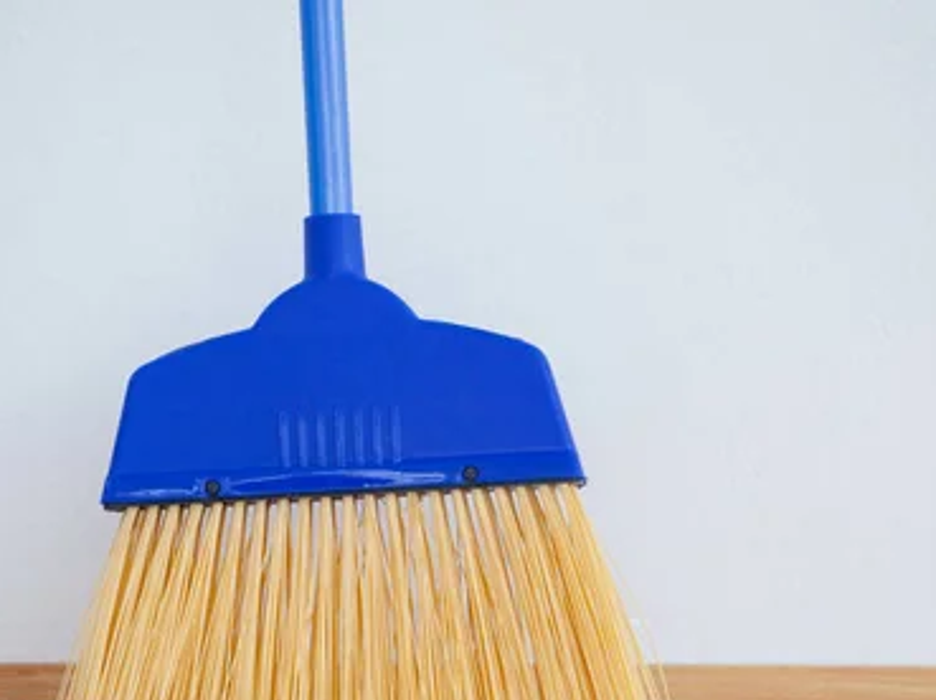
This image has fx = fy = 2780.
the spot at <884, 176> depth (from camera) (feet):
5
the broom bristle located at <407, 658> observed depth (feet):
4
the blue plastic broom head located at <338, 401> range from camera (feet):
4
sensor-to-spot at <714, 691> distance (feet):
5
the spot at <777, 95> distance from viewpoint (feet):
5
range to the spot at <891, 412> (feet):
5
